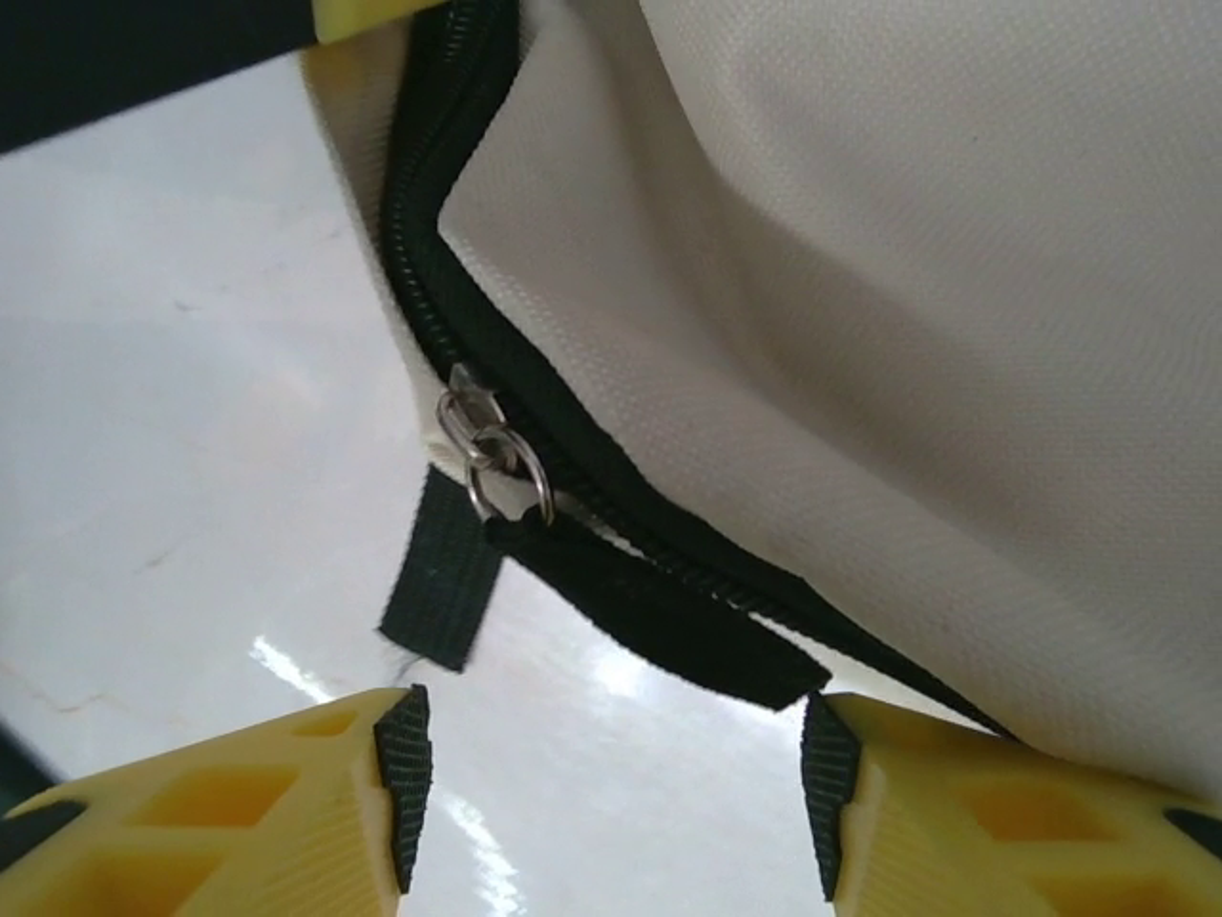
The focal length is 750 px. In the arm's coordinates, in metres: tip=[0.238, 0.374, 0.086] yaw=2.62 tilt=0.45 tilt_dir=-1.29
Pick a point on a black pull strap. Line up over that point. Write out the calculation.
Black pull strap: at (447, 581)
Going straight down, the gripper lands at: (722, 571)
Offset right in the picture ≈ -0.067 m
Offset up in the picture ≈ -0.011 m
Picture right, in the arm's axes = (cos(yaw), sin(yaw)) = (cos(2.62), sin(2.62)) = (-0.867, 0.498)
Picture up, in the arm's axes = (-sin(yaw), cos(yaw)) = (-0.498, -0.867)
Move = offset right × picture right + offset up × picture up = -0.067 × (-0.867, 0.498) + (-0.011) × (-0.498, -0.867) = (0.064, -0.024) m
Target = tip + move = (0.238, 0.374) + (0.064, -0.024) = (0.302, 0.350) m
Distance to move = √(0.064² + (-0.024)²) = 0.068 m
Lined up before the move (within 0.02 m)? 0.068 ≥ 0.02, so no
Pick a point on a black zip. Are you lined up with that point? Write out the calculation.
Black zip: at (464, 42)
Going straight down, the gripper lands at: (722, 571)
Offset right in the picture ≈ -0.035 m
Offset up in the picture ≈ 0.093 m
Picture right, in the arm's axes = (cos(yaw), sin(yaw)) = (cos(2.62), sin(2.62)) = (-0.867, 0.498)
Picture up, in the arm's axes = (-sin(yaw), cos(yaw)) = (-0.498, -0.867)
Move = offset right × picture right + offset up × picture up = -0.035 × (-0.867, 0.498) + 0.093 × (-0.498, -0.867) = (-0.016, -0.098) m
Target = tip + move = (0.238, 0.374) + (-0.016, -0.098) = (0.222, 0.276) m
Distance to move = √((-0.016)² + (-0.098)²) = 0.099 m
Lined up (within 0.02 m)? 0.099 ≥ 0.02, so no
